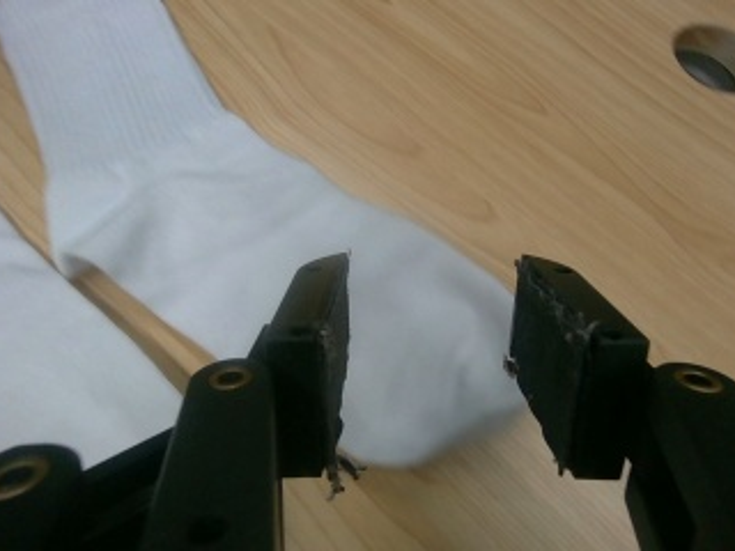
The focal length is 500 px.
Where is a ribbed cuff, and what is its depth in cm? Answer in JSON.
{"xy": [113, 86], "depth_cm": 21.4}
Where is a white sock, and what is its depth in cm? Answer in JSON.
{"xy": [24, 373], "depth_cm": 16.1}
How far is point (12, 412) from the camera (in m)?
0.156
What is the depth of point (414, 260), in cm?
19.5
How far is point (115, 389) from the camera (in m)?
0.160
